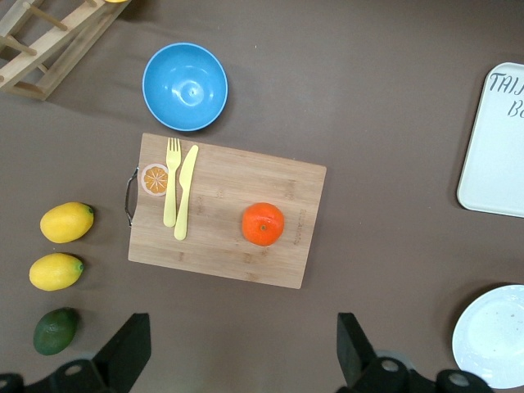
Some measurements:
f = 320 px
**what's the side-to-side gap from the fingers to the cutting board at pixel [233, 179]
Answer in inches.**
1.8 in left

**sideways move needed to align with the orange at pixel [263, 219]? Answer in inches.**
0.3 in right

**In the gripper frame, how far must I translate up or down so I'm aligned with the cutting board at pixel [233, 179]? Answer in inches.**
2.5 in up

